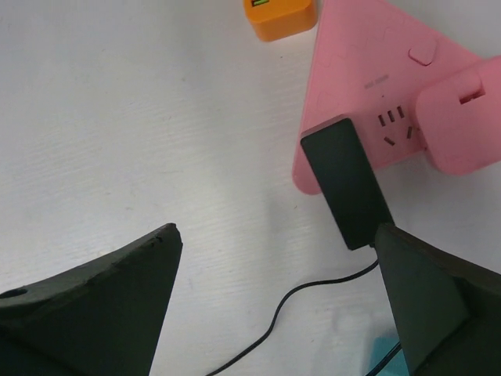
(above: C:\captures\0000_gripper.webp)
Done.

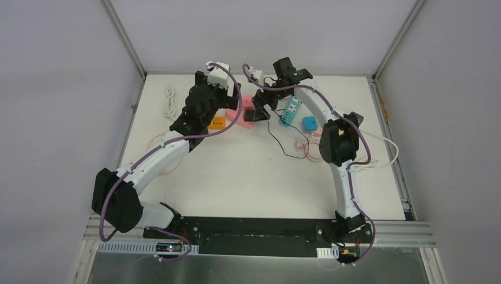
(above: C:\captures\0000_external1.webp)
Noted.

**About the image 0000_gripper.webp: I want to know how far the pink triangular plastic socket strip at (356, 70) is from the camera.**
20.5 centimeters

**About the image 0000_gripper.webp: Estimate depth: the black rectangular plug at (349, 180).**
17.8 centimeters

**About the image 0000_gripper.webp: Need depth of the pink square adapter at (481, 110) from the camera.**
17.9 centimeters

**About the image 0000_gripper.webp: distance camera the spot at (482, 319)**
6.8 centimeters

